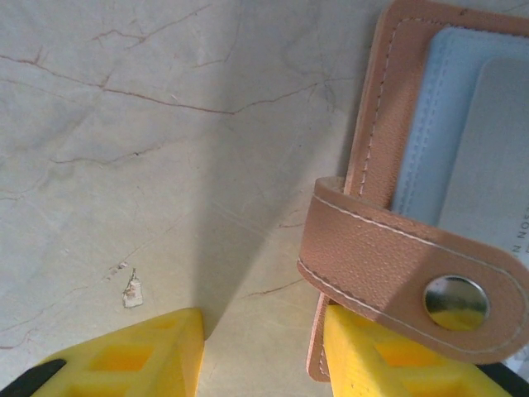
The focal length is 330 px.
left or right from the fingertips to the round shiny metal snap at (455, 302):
right
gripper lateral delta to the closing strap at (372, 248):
right 20 mm
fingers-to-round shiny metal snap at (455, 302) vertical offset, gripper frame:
up 33 mm
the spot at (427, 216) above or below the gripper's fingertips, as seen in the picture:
above
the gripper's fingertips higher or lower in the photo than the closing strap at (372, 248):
lower
